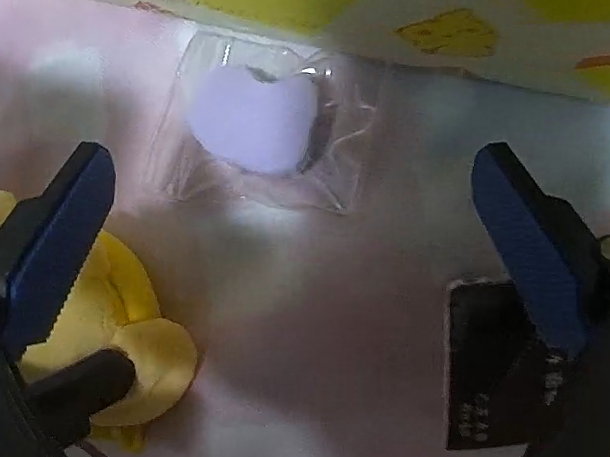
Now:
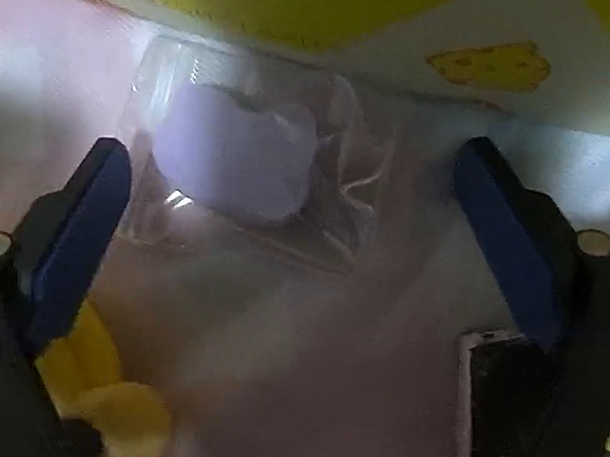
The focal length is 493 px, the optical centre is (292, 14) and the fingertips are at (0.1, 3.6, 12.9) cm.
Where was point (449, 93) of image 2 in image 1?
[428, 63]
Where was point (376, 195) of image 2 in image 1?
[364, 151]
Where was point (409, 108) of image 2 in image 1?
[396, 77]
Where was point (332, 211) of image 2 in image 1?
[329, 165]
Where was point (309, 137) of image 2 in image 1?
[311, 105]
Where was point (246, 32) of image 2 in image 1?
[260, 22]
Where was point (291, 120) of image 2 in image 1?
[298, 91]
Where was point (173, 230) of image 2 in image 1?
[203, 186]
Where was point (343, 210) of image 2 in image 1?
[338, 164]
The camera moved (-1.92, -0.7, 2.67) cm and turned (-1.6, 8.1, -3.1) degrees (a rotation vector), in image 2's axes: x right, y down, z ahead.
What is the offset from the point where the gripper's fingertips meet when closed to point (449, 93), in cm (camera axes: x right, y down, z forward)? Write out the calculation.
In image 1: (428, 63)
Lens distortion: small
Corrected for the turn = (428, 63) rotated by (1.6, -8.1, 3.1) degrees = (353, 53)
Parallax in x = 353 - 449 = -96 px
Pixels from centre = 353 - 292 = 61 px
Depth = (focal length · move right - pixels from centre · move ahead) / parallax = (493 · (-1.92) - 61 · 2.67) / (-96) = (-946.56 - 162.87) / (-96) = -1109.43 / (-96) = 11.6 cm
Right of the camera ≈ 3.9 cm
Down from the camera ≈ 1.9 cm
From the fingertips = (right, down, depth) - fingertips = (3.9, 1.9, 11.6) - (0.1, 3.6, 12.9) = (3.8, -1.7, -1.3) cm
Would closing now pinch that exact spot? no
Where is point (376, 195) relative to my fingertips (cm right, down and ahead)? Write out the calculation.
In image 1: (364, 151)
Lens distortion: small
Corrected for the turn = (364, 151) rotated by (1.6, -8.1, 3.1) degrees = (287, 137)
Parallax in x = 287 - 376 = -89 px
Pixels from centre = 287 - 292 = -5 px
Depth = (focal length · move right - pixels from centre · move ahead) / parallax = (493 · (-1.92) - (-5) · 2.67) / (-89) = (-946.56 - (-13.35)) / (-89) = -933.21 / (-89) = 10.5 cm
Right of the camera ≈ 1.9 cm
Down from the camera ≈ 4.1 cm
From the fingertips = (right, down, depth) - fingertips = (1.9, 4.1, 10.5) - (0.1, 3.6, 12.9) = (1.8, 0.5, -2.4) cm
Would closing now pinch that exact spot? yes
